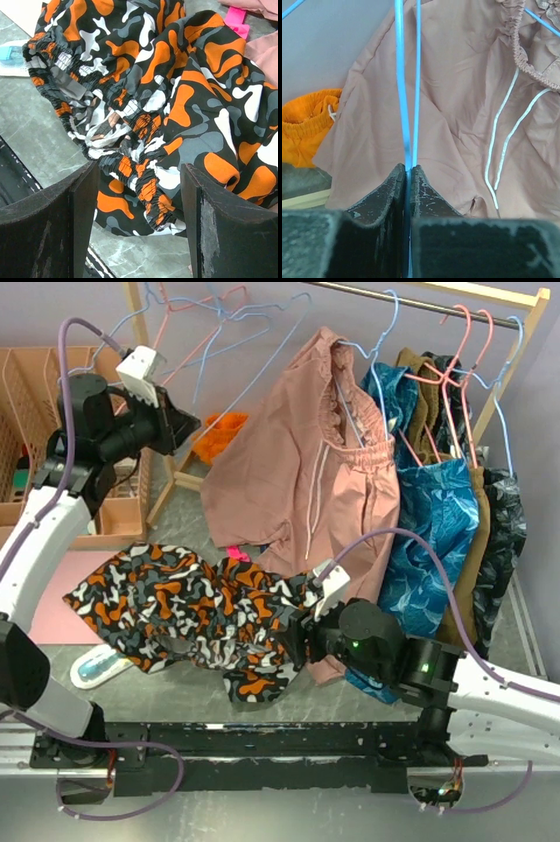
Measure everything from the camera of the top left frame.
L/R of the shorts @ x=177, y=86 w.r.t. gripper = right
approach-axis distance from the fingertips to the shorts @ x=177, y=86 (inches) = 4.6
